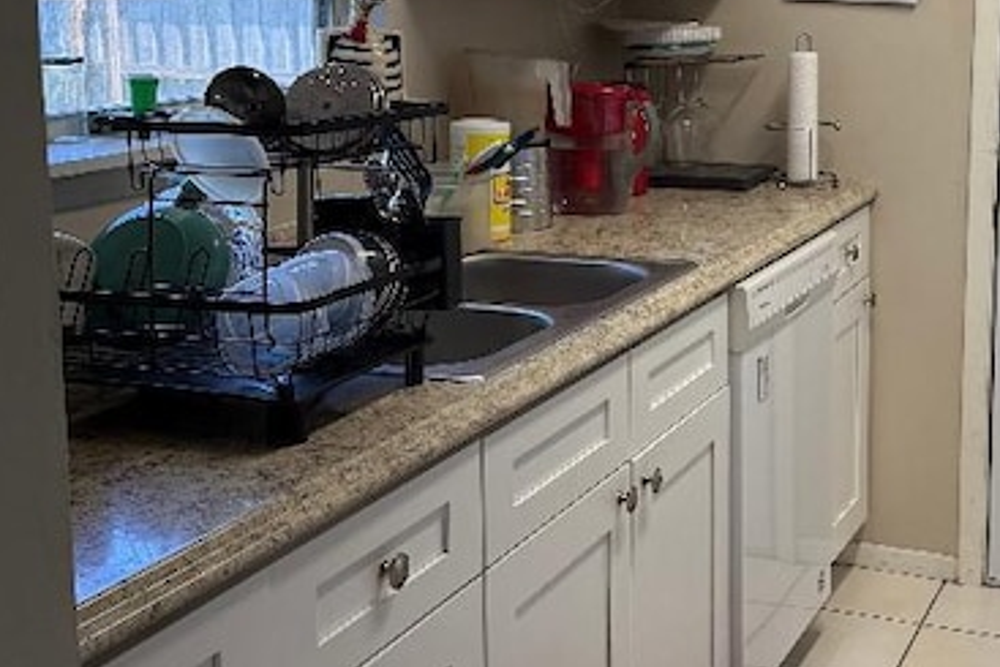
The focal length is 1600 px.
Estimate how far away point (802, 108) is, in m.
3.598
